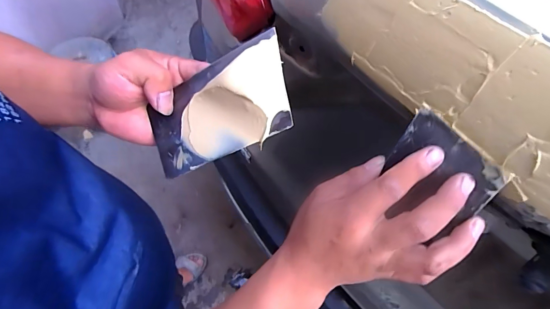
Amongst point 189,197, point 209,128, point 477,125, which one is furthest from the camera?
point 189,197

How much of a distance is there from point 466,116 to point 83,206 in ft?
1.114

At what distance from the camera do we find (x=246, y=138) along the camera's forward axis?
25.8cm

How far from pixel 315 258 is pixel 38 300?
19.6 cm

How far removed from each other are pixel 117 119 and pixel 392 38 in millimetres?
241

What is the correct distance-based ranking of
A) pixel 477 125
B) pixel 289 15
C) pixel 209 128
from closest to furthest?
pixel 477 125 → pixel 209 128 → pixel 289 15

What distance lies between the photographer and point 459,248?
23.8 cm

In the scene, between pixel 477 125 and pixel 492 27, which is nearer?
pixel 492 27

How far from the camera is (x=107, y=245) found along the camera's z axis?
1.074 ft

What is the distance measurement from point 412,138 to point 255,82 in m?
0.127

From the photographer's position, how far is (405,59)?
0.841 feet

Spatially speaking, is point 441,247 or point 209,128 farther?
point 209,128

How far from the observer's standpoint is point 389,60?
0.877ft

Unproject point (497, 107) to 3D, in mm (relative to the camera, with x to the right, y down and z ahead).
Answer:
(147, -31, 224)

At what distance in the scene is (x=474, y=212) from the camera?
0.248 m

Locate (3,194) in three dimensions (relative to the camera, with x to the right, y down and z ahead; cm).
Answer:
(-18.9, 2.8, 23.6)

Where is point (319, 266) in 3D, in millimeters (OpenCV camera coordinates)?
(36, 91, 276)

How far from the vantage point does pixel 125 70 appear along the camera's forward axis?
0.272m

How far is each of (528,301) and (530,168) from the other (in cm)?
19.5

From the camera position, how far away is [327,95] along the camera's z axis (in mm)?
392

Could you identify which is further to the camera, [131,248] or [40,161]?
[131,248]

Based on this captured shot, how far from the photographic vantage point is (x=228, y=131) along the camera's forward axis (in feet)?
0.865
